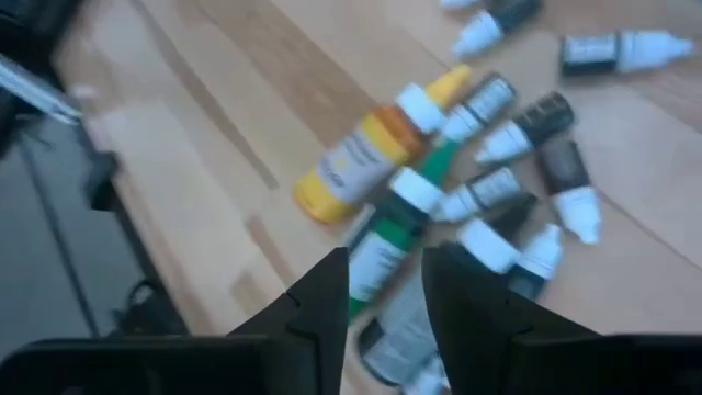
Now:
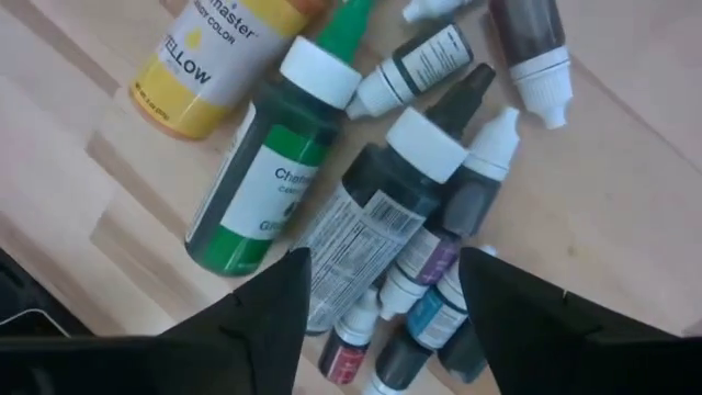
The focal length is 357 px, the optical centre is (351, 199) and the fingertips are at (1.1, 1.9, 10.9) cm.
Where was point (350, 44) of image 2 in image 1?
[438, 173]
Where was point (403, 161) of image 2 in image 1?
[470, 255]
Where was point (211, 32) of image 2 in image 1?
[351, 159]
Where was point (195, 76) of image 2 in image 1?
[337, 183]
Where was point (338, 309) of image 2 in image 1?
[408, 366]
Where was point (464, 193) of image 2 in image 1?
[517, 285]
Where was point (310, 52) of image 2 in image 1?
[411, 175]
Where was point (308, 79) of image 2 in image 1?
[408, 192]
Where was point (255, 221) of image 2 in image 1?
[359, 284]
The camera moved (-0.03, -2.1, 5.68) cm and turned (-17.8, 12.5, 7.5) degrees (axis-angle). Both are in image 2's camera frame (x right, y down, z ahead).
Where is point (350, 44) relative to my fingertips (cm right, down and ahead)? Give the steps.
Match in image 1: (438, 173)
Lens distortion: small
Corrected for the turn = (438, 173) rotated by (17.8, -12.5, -7.5) degrees = (350, 51)
Shift in y = 51 - 44 = 7 px, too small to triangulate
Estimated depth: about 12.3 cm
Right of the camera = (x - centre x) * depth / focal length = (350 - 351) * 12.3 / 357 = 0.0 cm
Down from the camera = (y - centre y) * depth / focal length = (44 - 199) * 12.3 / 357 = -5.3 cm
Offset = (right, down, depth) - fingertips = (0.0, -5.3, 12.3) - (1.1, 1.9, 10.9) = (-1.1, -7.2, 1.4) cm
Would closing now pinch that exact spot? no
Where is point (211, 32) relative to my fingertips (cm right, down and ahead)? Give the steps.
Match in image 1: (351, 159)
Lens distortion: small
Corrected for the turn = (351, 159) rotated by (17.8, -12.5, -7.5) degrees = (254, 42)
Shift in x = 254 - 211 = 43 px
Pixels from centre = 254 - 351 = -97 px
Depth = (focal length * move right - pixels from centre * move ahead) / shift = (357 * (-0.03) - (-97) * 5.68) / 43 = (-10.71 - (-550.96)) / 43 = 540.25 / 43 = 12.6 cm
Right of the camera = (x - centre x) * depth / focal length = (211 - 351) * 12.6 / 357 = -4.9 cm
Down from the camera = (y - centre y) * depth / focal length = (32 - 199) * 12.6 / 357 = -5.9 cm
Offset = (right, down, depth) - fingertips = (-4.9, -5.9, 12.6) - (1.1, 1.9, 10.9) = (-6.0, -7.8, 1.7) cm
Would closing now pinch that exact spot? no
